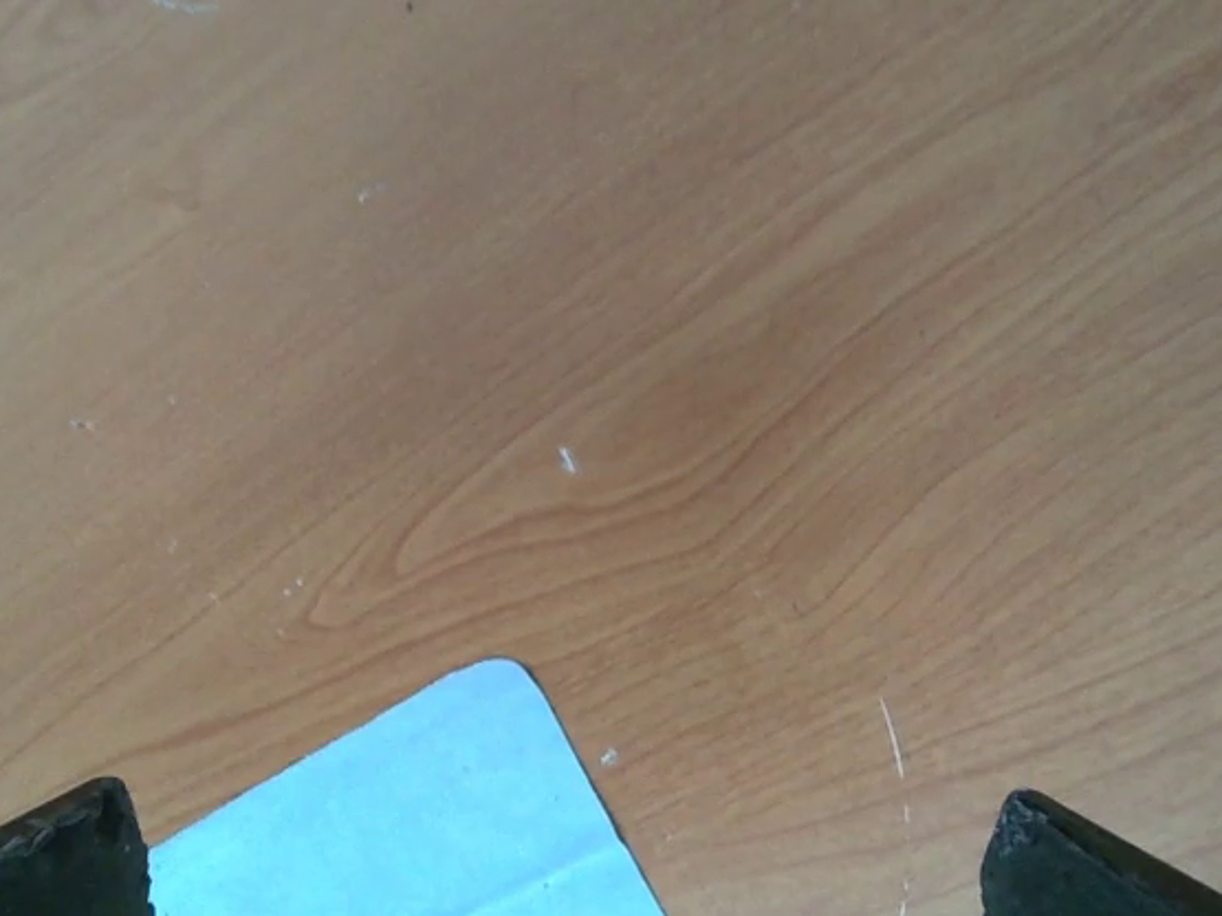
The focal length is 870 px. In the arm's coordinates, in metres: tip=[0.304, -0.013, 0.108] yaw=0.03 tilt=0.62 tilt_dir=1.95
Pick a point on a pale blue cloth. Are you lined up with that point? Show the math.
Pale blue cloth: at (428, 890)
Where the gripper would land if it went straight down: (675, 712)
Error right in the image ≈ -0.058 m
Error up in the image ≈ -0.043 m
Image right, in the arm's axes = (cos(yaw), sin(yaw)) = (cos(0.03), sin(0.03)) = (1.000, 0.030)
Image up, in the arm's axes = (-sin(yaw), cos(yaw)) = (-0.030, 1.000)
Move = error right * image right + error up * image up = -0.058 * (1.000, 0.030) + (-0.043) * (-0.030, 1.000) = (-0.057, -0.045) m
Target = tip + move = (0.304, -0.013) + (-0.057, -0.045) = (0.247, -0.058) m
Distance to move = sqrt((-0.057)^2 + (-0.045)^2) = 0.073 m
Lined up (within 0.02 m)? 0.073 >= 0.02, so no
